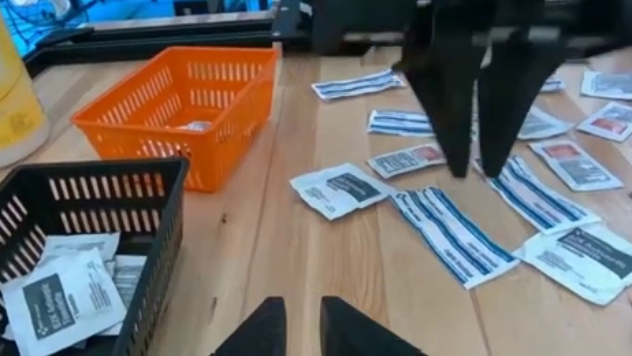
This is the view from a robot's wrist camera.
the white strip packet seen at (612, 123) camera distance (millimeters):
349
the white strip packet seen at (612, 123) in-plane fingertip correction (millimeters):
266 to the right, then 25 up
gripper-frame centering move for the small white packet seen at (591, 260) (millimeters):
171 to the right, then 37 down
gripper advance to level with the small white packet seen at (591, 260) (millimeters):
130
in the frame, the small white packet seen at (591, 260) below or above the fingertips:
above
